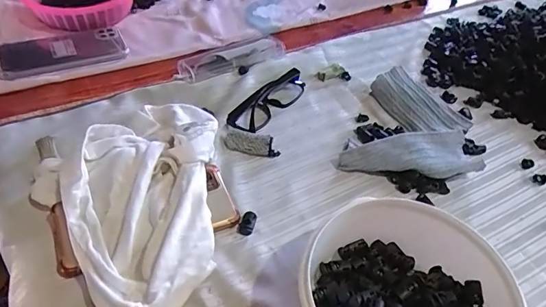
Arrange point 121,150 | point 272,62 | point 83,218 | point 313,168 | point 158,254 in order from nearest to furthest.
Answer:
point 158,254 → point 83,218 → point 121,150 → point 313,168 → point 272,62

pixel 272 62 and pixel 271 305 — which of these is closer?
pixel 271 305

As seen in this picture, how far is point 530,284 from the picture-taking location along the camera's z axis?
15.70 inches

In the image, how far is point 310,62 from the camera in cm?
63.4

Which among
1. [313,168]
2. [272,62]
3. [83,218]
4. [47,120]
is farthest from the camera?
[272,62]

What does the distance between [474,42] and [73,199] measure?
0.616 metres

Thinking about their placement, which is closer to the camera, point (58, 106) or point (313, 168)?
point (313, 168)

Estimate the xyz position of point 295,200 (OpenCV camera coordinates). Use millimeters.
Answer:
(24, 51, 454)

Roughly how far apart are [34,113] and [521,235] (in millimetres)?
612

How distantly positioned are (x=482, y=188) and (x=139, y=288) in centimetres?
38.2

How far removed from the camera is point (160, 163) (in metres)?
0.424

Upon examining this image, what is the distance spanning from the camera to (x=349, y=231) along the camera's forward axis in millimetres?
376

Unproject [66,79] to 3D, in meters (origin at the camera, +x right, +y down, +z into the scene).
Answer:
(-0.315, -0.112, 0.636)

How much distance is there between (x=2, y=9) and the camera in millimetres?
677

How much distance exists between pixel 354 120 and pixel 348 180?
107 mm

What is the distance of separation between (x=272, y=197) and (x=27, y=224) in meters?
0.247

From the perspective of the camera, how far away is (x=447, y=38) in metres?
0.697

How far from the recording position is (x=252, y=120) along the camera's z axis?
53.4cm

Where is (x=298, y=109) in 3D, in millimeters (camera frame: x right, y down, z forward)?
(34, -59, 565)

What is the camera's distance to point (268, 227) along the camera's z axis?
0.428 meters

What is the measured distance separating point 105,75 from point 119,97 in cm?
7.8

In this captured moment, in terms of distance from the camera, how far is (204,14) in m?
0.791

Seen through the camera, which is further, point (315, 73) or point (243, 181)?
point (315, 73)
